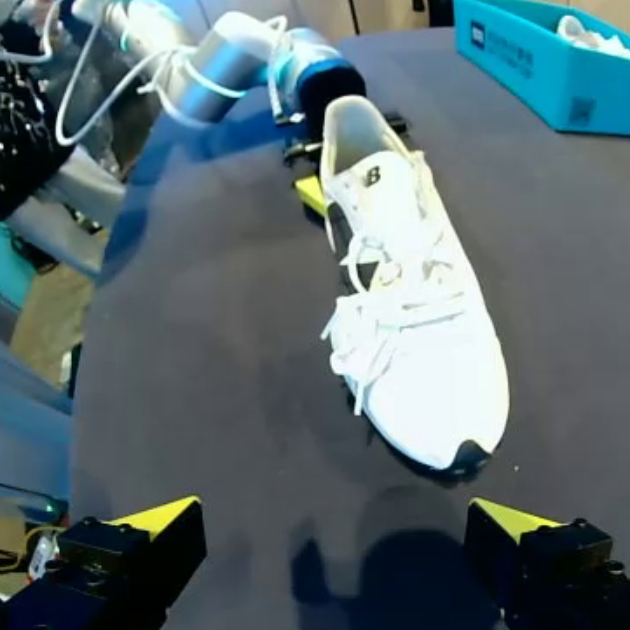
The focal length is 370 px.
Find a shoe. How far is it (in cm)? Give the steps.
Pixel: (417, 356)
Edges: (335, 308), (469, 262)
Apparent size = √((469 - 335)² + (308 - 262)²) = 142 px
True size ≈ 8.6 cm
Distance from the camera = focal length × true size / apparent size = 370 × 8.6 / 142 = 22.4 cm
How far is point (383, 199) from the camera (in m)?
0.208
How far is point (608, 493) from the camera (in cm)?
20.2
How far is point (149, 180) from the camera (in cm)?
47.1
